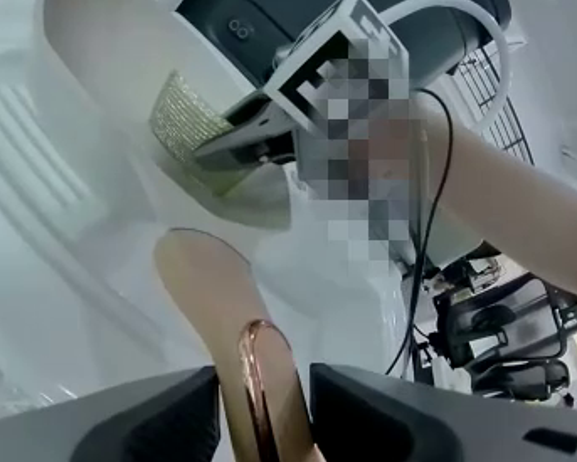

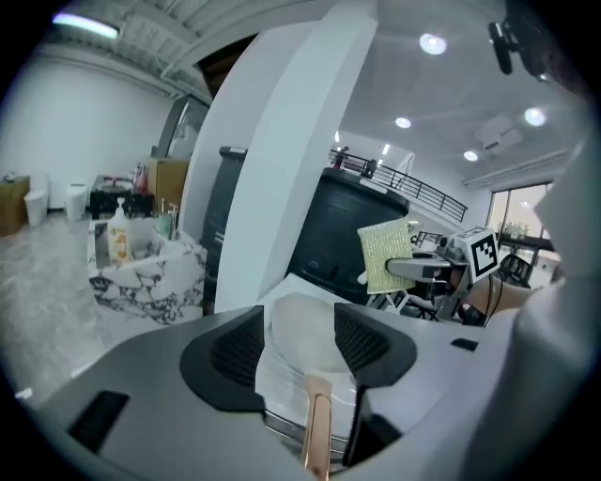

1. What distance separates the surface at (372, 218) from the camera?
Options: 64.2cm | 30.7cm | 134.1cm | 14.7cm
64.2cm
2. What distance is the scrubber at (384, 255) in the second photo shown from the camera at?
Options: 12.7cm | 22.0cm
22.0cm
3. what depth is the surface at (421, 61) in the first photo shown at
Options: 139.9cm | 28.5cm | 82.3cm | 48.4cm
48.4cm
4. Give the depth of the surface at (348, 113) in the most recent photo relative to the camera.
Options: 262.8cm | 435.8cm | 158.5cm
435.8cm
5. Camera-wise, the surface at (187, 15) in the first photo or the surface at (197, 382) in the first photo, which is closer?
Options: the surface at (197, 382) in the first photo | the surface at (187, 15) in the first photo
the surface at (197, 382) in the first photo
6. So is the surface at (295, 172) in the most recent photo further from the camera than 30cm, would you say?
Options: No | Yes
Yes
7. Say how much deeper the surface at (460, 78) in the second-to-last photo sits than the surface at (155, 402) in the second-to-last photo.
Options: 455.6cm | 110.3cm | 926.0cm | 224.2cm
455.6cm
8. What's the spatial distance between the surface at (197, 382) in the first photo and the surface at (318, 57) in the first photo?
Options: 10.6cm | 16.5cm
16.5cm
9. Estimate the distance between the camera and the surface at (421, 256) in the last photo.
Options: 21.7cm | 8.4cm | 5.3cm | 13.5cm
21.7cm
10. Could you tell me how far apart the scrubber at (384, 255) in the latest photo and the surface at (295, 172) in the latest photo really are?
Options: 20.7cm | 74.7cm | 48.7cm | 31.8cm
31.8cm
